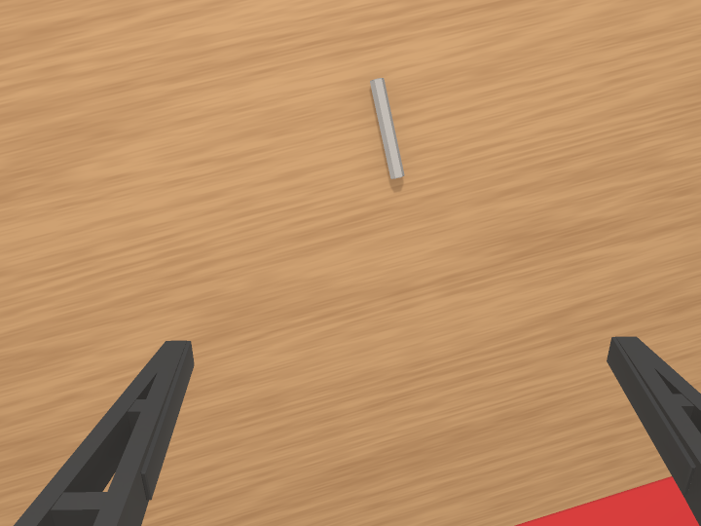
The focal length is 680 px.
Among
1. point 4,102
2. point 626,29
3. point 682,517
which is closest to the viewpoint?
point 4,102

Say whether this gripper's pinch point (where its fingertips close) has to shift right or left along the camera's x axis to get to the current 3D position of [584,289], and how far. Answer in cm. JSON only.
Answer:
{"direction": "right", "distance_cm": 9.3}

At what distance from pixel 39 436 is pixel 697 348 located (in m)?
0.288

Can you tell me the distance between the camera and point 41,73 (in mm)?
254

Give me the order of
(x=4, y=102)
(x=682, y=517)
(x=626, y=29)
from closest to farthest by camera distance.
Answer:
(x=4, y=102)
(x=626, y=29)
(x=682, y=517)

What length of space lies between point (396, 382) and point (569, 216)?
0.103 m

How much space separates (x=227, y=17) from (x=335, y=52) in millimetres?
43

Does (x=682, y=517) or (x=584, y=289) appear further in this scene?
(x=682, y=517)

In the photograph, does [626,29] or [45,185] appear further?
[626,29]

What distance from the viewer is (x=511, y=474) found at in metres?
0.306

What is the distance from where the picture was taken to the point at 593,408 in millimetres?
307

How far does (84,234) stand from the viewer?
0.871ft

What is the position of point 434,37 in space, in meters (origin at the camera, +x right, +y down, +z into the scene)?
(0.034, -0.090, 0.272)

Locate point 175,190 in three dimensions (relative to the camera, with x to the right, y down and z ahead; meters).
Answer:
(-0.069, -0.029, 0.267)

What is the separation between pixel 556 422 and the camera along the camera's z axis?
0.305 metres

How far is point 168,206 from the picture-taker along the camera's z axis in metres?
0.268

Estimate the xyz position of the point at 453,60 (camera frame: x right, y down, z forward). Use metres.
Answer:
(0.042, -0.082, 0.274)

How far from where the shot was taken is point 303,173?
27.3 cm

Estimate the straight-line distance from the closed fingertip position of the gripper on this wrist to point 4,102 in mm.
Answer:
205

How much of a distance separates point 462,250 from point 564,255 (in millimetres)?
45

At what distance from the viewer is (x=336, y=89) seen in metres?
0.270

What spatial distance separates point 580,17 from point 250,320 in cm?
18.4

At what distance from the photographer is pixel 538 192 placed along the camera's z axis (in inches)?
11.33

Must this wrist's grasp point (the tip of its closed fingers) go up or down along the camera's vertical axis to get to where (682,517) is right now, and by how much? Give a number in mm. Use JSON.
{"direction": "down", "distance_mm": 105}

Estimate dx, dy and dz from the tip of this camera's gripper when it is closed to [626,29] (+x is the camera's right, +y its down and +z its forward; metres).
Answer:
(0.105, -0.113, 0.158)

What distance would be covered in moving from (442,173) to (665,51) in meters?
0.108
